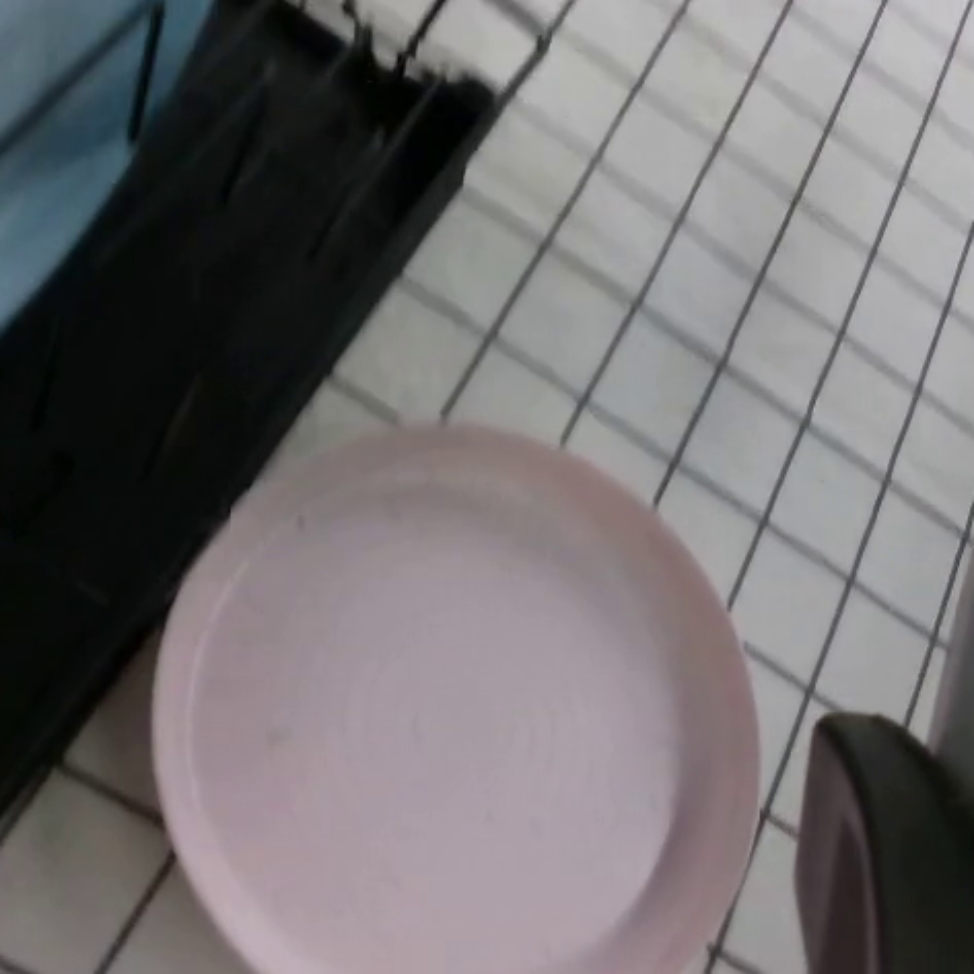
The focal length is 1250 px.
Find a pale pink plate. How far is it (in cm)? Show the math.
Pixel: (451, 705)
Edges: (153, 700), (752, 700)
Apparent size = 752 - 153 = 599 px
Actual size ≈ 18.9 cm
Depth = focal length × actual size / apparent size = 1250 × 18.9 / 599 = 39.4 cm
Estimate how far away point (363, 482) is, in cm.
39.1
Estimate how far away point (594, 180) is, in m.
0.493
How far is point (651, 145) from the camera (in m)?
0.513
